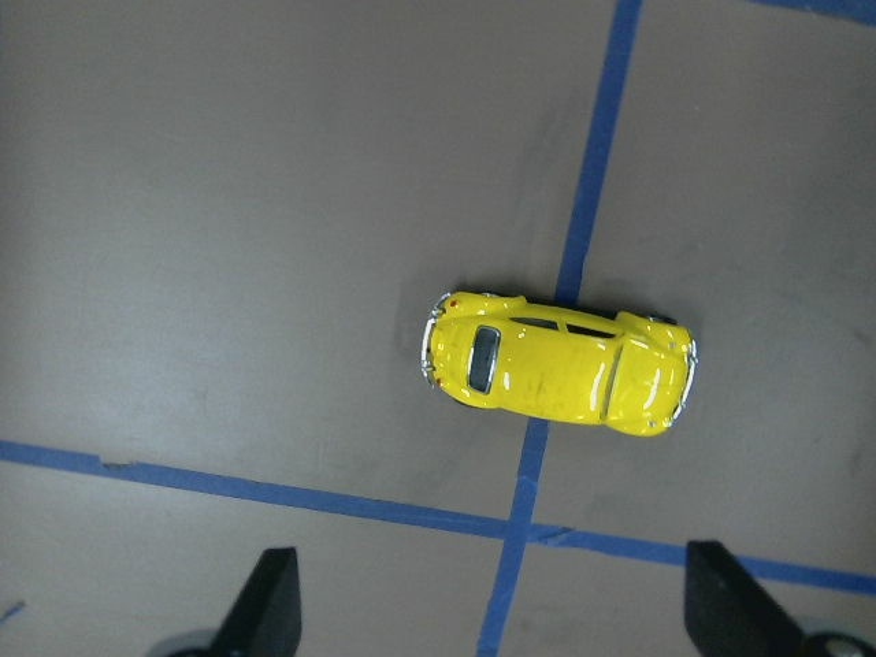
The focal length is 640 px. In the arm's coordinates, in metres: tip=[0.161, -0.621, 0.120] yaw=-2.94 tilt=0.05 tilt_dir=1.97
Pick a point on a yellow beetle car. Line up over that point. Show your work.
Yellow beetle car: at (515, 355)
Spot straight below the gripper: (465, 415)
Error right in the picture ≈ 0.017 m
Error up in the picture ≈ 0.034 m
Picture right, in the arm's axes = (cos(yaw), sin(yaw)) = (cos(-2.94), sin(-2.94)) = (-0.980, -0.200)
Picture up, in the arm's axes = (-sin(yaw), cos(yaw)) = (0.200, -0.980)
Move = error right × picture right + error up × picture up = 0.017 × (-0.980, -0.200) + 0.034 × (0.200, -0.980) = (-0.010, -0.037) m
Goal = tip + move = (0.161, -0.621) + (-0.010, -0.037) = (0.151, -0.658) m
Distance to move = √((-0.010)² + (-0.037)²) = 0.038 m
Lined up before the move (within 0.02 m)? 0.038 ≥ 0.02, so no
